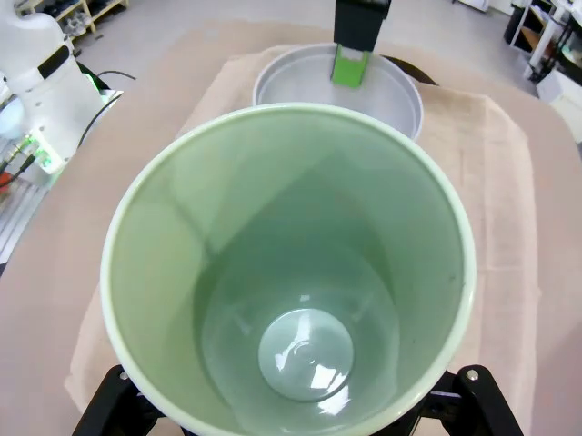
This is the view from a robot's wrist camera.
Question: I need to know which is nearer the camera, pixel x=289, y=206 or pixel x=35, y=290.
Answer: Pixel x=289, y=206

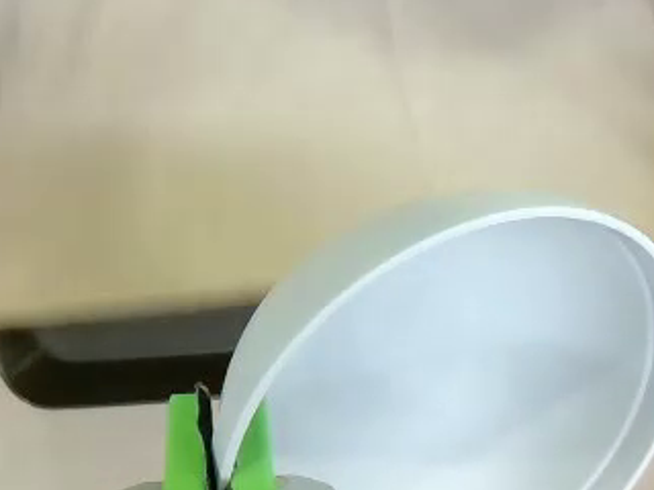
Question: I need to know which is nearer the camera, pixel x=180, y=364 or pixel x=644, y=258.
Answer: Pixel x=644, y=258

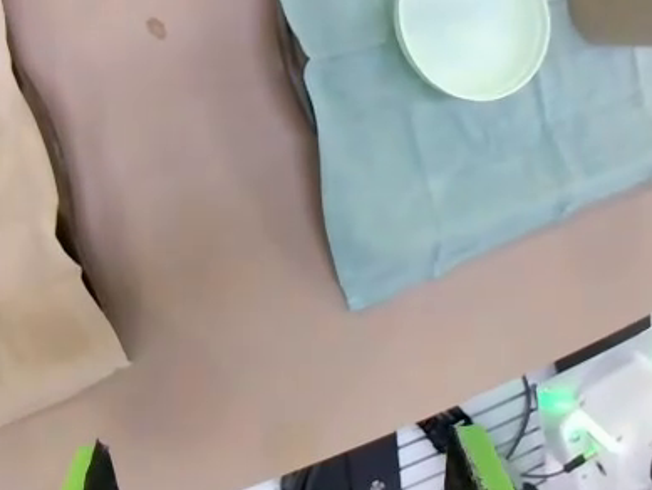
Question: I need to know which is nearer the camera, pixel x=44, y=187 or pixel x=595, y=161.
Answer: Pixel x=44, y=187

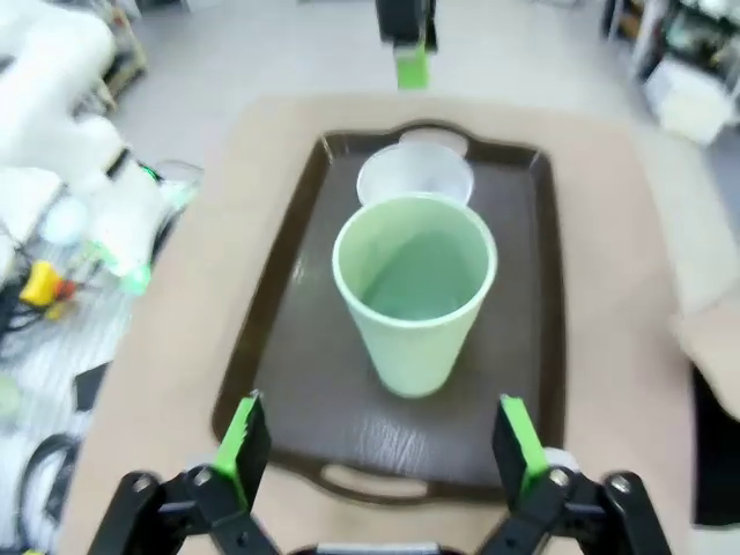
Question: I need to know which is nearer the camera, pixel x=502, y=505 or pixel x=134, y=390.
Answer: Pixel x=502, y=505

